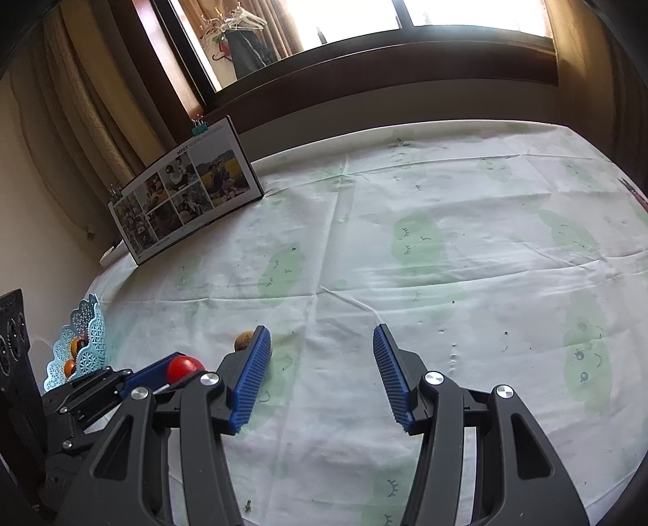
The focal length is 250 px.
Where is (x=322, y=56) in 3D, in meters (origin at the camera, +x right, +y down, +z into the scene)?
(0.003, -0.624, 0.543)

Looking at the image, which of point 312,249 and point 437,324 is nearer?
point 437,324

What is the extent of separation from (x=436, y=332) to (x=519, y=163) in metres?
0.26

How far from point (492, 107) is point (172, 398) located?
79.5 cm

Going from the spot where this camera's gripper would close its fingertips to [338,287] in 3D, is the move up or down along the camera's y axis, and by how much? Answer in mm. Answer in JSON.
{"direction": "up", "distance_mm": 20}

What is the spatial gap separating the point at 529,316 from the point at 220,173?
0.41 m

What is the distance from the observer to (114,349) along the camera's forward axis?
0.792ft

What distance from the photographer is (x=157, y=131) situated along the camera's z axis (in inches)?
25.24

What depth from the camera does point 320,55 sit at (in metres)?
0.54

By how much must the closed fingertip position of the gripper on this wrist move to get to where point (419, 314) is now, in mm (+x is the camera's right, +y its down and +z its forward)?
(62, -5, 21)

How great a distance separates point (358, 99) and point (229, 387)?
685mm

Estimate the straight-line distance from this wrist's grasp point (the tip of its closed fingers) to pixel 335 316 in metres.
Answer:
0.04

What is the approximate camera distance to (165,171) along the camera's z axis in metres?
0.33

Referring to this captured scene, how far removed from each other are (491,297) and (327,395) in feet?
0.40

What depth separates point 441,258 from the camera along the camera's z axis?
0.17m

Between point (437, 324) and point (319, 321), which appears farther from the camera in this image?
point (319, 321)

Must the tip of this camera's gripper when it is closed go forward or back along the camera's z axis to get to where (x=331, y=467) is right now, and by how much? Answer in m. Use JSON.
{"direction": "back", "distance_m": 0.026}

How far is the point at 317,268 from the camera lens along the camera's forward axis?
21.3cm

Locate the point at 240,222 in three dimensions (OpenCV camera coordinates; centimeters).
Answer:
(-11.2, -6.0, 32.8)

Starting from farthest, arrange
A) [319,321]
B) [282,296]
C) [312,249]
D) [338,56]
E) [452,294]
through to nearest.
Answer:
[338,56], [312,249], [282,296], [319,321], [452,294]

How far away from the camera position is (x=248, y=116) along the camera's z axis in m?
0.63

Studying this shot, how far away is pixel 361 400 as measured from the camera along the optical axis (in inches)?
4.97

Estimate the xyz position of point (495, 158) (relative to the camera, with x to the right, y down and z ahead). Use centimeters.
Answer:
(21.9, -13.7, 23.7)

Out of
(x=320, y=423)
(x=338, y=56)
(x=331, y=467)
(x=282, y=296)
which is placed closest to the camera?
(x=331, y=467)

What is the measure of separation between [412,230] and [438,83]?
55.1 cm

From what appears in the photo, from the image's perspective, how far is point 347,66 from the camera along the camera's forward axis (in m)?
0.48

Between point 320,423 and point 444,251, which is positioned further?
point 444,251
